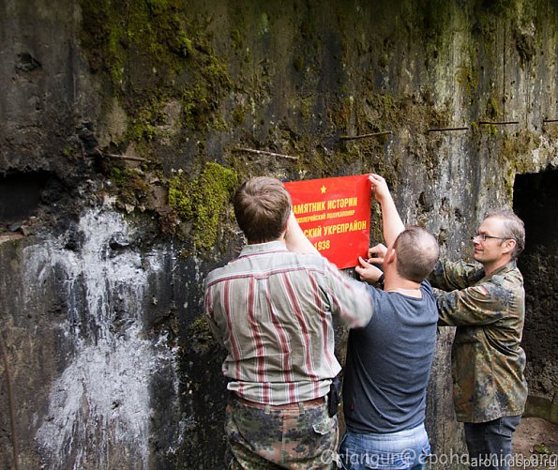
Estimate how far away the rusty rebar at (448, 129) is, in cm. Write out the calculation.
Edge pixels: (427, 130), (468, 128)
Real size ~ 25.7 cm
Size in pixels = sqrt((468 - 427)**2 + (130 - 128)**2) = 41 px
Focal length ~ 650 px
Depth = focal length * real size / size in pixels = 650 * 25.7 / 41 = 407.4 cm
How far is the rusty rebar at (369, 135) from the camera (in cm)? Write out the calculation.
Edge pixels: (339, 139), (392, 132)
Real size ~ 28.6 cm
Size in pixels = sqrt((392 - 339)**2 + (139 - 132)**2) = 53 px
Depth = focal length * real size / size in pixels = 650 * 28.6 / 53 = 350.8 cm
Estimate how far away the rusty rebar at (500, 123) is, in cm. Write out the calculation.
Edge pixels: (478, 123), (518, 123)
Real size ~ 27.7 cm
Size in pixels = 518 - 478 = 40 px
Depth = focal length * real size / size in pixels = 650 * 27.7 / 40 = 450.1 cm
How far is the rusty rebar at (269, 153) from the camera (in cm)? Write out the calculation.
Edge pixels: (234, 148), (298, 158)
Real size ~ 30.0 cm
Size in pixels = sqrt((298 - 234)**2 + (158 - 148)**2) = 65 px
Depth = focal length * real size / size in pixels = 650 * 30.0 / 65 = 300.0 cm
